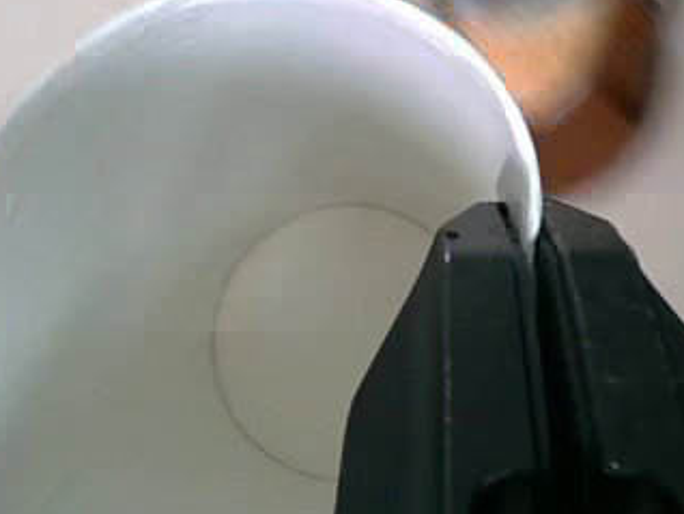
Operator: Please tell me whether point <310, 205> or point <508, 177> is farther from the camera.
Robot: point <310, 205>
Operator: depth of point <480, 287>
Robot: approximately 7.3 centimetres
Operator: Please tell me the depth of point <20, 321> as seen from the camera.
Robot: approximately 10.5 centimetres
Operator: Of point <24, 465> and point <198, 280>, which is a longer way from the camera?
Robot: point <198, 280>
Operator: how far away is point <104, 108> from the camera in this shot
Robot: approximately 10.0 centimetres
Operator: What's the length of the vector from point <480, 287> to point <198, 280>?
Robot: approximately 8.2 centimetres
